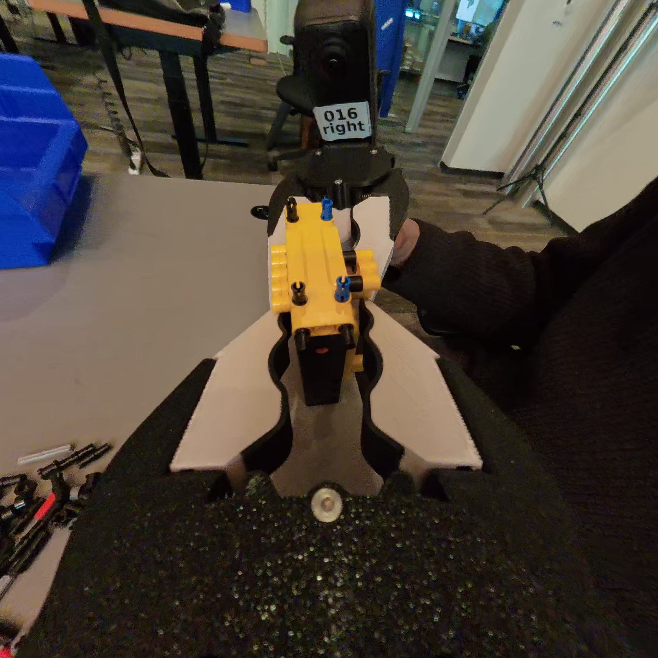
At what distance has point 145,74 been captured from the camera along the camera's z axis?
291.4 cm

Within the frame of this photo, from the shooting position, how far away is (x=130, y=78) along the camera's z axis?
9.116 feet

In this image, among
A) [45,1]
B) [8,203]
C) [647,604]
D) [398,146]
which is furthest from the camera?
[398,146]

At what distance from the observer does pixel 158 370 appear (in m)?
0.202

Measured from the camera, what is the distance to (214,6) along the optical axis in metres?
1.013

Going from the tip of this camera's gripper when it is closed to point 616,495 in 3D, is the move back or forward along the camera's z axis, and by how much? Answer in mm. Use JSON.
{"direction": "forward", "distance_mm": 24}

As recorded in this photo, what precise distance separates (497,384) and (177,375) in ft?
1.063

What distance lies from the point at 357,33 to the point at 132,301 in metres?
0.245

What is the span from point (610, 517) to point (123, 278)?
0.409m

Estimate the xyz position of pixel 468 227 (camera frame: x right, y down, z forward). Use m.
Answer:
(1.016, -0.743, 2.012)

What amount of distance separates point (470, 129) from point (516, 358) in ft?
9.244

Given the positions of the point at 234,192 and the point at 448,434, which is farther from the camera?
the point at 234,192

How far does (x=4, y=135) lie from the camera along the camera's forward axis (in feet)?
0.995

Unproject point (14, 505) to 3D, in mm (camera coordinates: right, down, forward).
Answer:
(-158, 88, 139)

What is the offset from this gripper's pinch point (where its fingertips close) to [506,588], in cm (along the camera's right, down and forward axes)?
(2.7, 5.4, -11.0)

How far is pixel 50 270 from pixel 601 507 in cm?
45.9

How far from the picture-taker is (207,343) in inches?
8.78

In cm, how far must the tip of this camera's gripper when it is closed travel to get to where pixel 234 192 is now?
31.0

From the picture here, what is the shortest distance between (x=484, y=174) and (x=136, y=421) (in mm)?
3439

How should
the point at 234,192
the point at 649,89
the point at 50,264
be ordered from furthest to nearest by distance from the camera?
1. the point at 649,89
2. the point at 234,192
3. the point at 50,264

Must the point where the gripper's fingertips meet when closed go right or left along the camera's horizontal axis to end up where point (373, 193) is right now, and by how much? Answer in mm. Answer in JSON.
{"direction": "right", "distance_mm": 31}

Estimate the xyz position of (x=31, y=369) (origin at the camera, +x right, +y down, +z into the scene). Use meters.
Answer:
(-0.203, 0.028, 0.188)

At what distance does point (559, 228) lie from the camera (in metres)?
2.251

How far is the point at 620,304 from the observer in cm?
21.9

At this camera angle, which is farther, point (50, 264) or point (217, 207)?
point (217, 207)

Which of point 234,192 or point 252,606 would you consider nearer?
point 252,606

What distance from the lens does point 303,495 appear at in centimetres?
16.8
